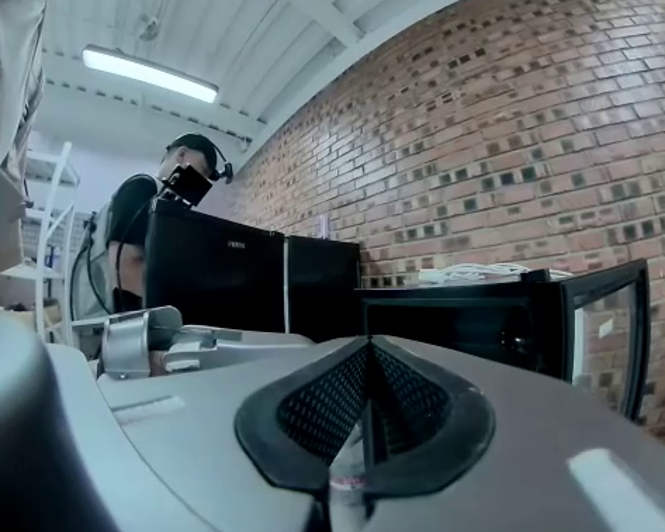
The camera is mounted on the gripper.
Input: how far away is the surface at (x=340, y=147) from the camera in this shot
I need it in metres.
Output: 1.086 metres.
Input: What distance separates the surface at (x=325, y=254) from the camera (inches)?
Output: 32.5 inches.
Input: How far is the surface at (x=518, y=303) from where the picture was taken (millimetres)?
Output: 225 millimetres.
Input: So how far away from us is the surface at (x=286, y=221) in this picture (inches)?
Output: 59.2 inches.
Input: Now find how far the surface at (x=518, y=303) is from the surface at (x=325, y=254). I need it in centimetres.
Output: 66.9 centimetres.
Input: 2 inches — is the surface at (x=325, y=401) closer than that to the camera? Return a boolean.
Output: False
